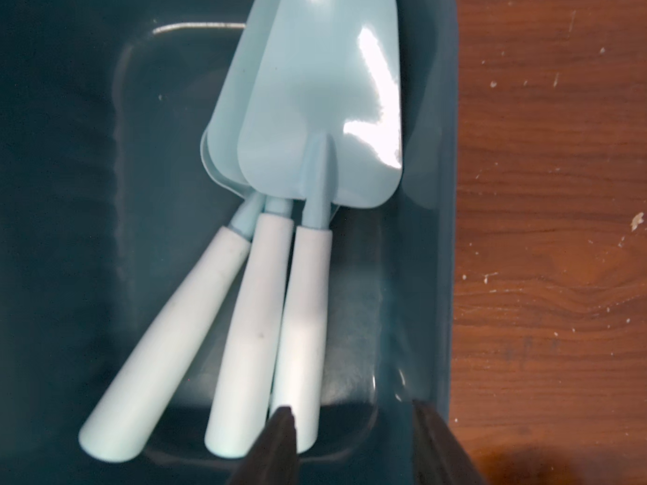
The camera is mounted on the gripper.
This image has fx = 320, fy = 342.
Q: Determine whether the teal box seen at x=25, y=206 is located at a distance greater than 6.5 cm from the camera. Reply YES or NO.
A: YES
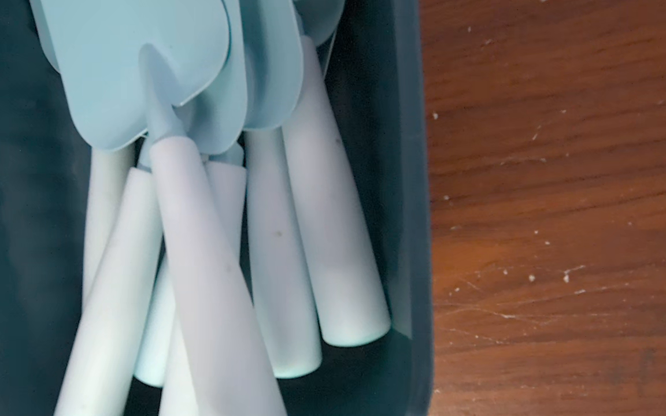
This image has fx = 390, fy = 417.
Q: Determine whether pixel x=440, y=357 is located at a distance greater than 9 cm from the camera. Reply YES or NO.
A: YES
